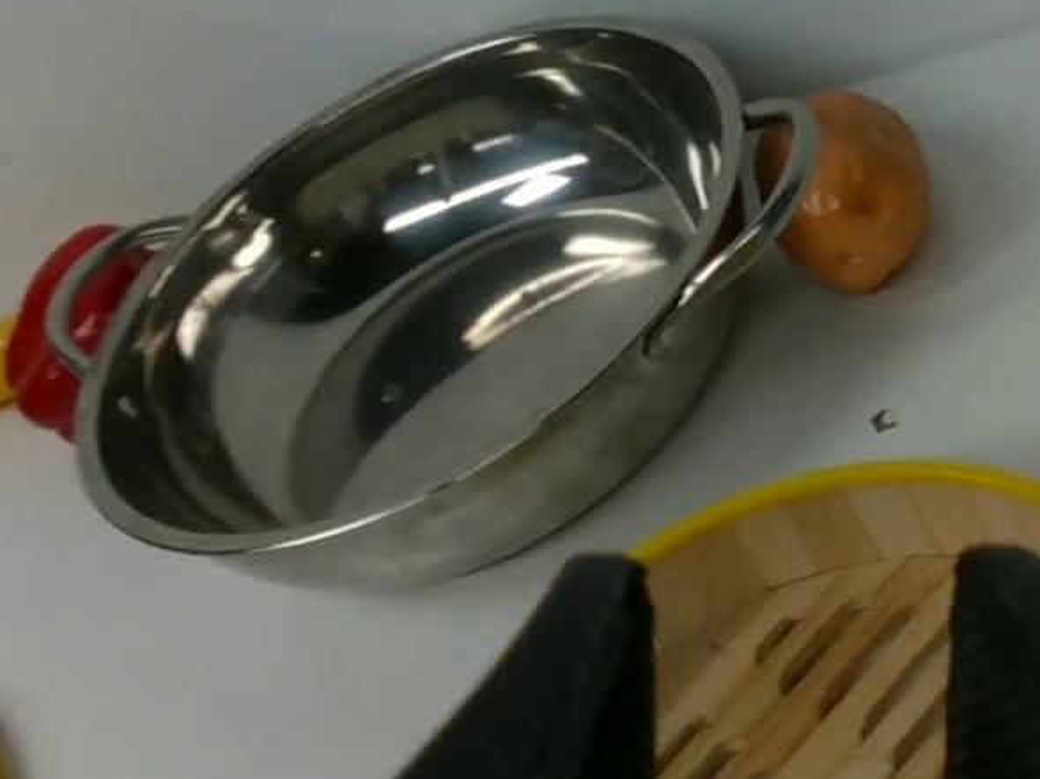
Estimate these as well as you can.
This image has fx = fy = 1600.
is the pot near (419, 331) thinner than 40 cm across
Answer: yes
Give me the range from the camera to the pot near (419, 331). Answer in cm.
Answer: 71.4
